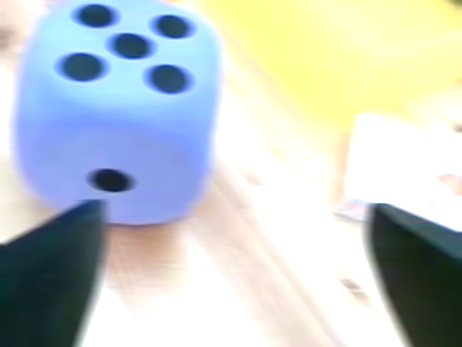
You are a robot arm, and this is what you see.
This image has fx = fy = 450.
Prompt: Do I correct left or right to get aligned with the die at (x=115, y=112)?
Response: left

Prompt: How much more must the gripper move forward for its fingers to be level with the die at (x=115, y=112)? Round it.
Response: 6 cm

